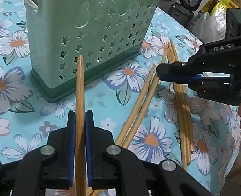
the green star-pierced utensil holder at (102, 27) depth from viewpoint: 17.0 centimetres.
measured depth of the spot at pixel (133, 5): 18.4 centimetres.
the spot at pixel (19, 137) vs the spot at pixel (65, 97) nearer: The spot at pixel (19, 137).
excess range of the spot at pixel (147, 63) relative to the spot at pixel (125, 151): 19.9 centimetres.
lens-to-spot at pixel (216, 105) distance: 27.9 centimetres.
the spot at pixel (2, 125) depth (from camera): 15.1 centimetres.
